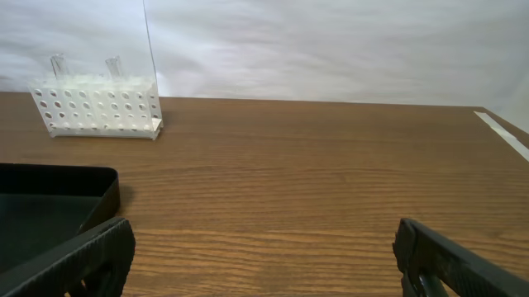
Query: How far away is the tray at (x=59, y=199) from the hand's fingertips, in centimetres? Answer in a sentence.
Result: The tray at (x=59, y=199) is located 34.7 centimetres from the end effector's fingertips.
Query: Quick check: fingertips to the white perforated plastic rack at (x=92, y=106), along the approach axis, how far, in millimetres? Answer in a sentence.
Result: Along the tool axis, the white perforated plastic rack at (x=92, y=106) sits beyond the tool tip by 335 millimetres.
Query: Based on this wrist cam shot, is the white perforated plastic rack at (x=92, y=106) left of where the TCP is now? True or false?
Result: true
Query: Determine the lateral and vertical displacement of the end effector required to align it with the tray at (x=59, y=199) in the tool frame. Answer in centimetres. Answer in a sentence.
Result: It's 25.7 centimetres left and 13.7 centimetres down in the gripper's frame.
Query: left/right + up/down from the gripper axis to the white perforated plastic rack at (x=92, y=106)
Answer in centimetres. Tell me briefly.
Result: It's 27.9 centimetres left and 6.7 centimetres down.
